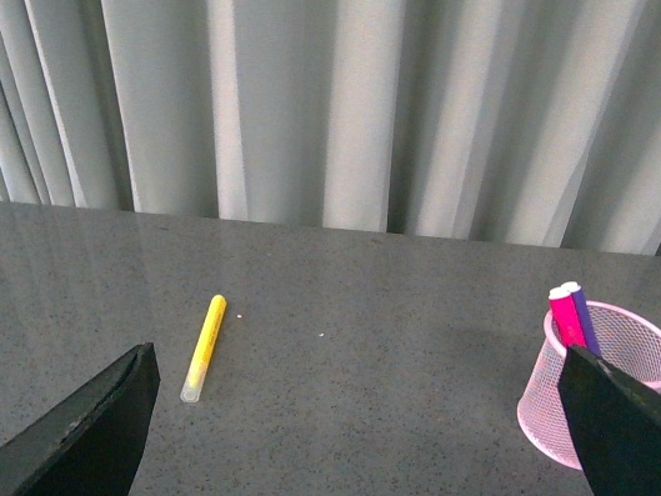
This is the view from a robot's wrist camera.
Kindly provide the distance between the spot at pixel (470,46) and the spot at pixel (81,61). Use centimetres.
45.9 centimetres
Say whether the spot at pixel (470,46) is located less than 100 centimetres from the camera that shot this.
yes
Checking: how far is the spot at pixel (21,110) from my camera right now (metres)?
0.610 metres
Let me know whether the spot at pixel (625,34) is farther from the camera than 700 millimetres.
no
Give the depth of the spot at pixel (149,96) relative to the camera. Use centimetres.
59.9 centimetres
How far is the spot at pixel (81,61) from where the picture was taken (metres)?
0.599 metres
